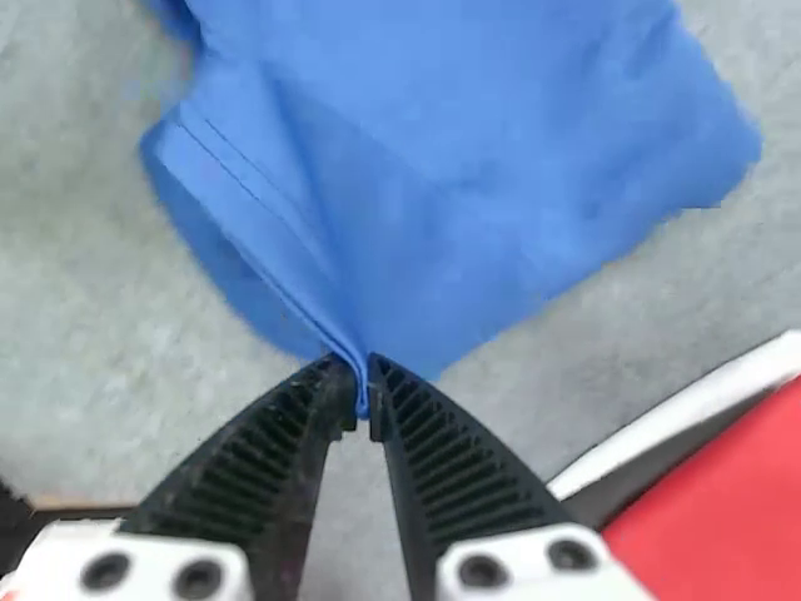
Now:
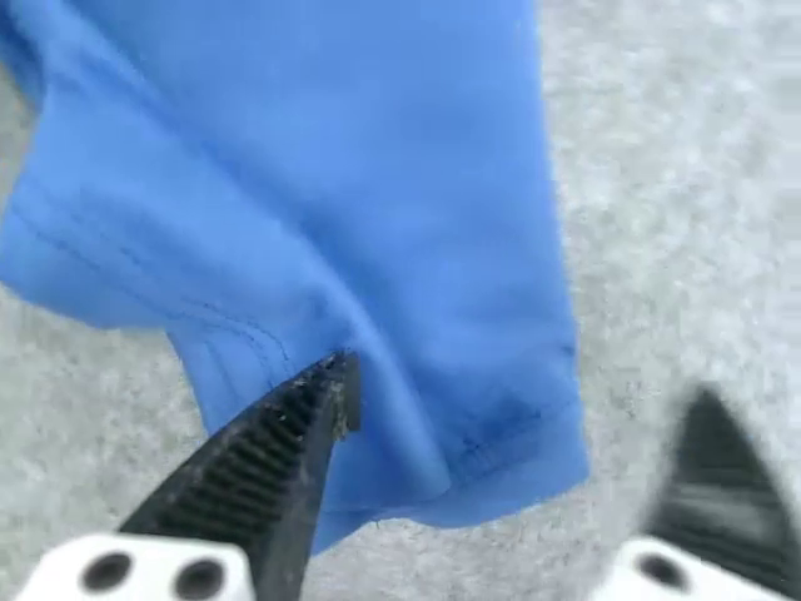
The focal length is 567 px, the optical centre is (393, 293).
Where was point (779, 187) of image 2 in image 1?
out of view
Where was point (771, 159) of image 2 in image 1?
out of view
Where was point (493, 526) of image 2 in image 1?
[667, 232]
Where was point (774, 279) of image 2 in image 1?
out of view
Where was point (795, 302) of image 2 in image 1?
out of view
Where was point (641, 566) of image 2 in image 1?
on the gripper
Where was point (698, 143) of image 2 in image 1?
out of view
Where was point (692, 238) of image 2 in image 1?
out of view
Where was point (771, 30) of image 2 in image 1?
out of view
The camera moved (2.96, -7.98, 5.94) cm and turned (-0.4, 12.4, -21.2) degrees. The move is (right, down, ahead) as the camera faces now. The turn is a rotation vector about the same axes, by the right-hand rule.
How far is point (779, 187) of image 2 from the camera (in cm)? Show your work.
Same point in image 1: out of view, so can't triangulate
Estimated depth ≈ 18.1 cm
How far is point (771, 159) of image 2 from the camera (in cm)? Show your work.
Same point in image 1: out of view, so can't triangulate
Estimated depth ≈ 17.7 cm
